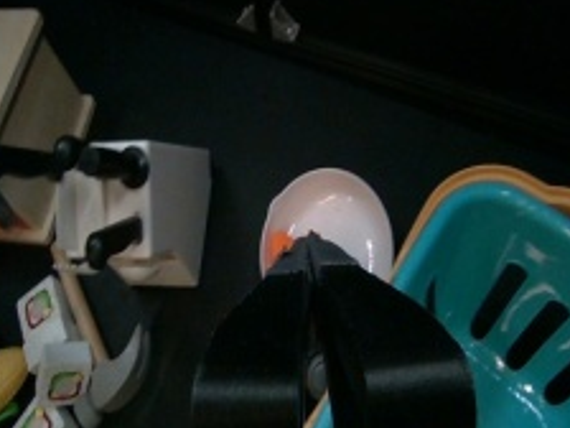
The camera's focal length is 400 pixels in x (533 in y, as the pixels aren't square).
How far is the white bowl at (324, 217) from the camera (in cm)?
36.1
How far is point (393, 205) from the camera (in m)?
0.396
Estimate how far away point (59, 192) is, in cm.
29.1
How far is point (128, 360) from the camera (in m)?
0.347
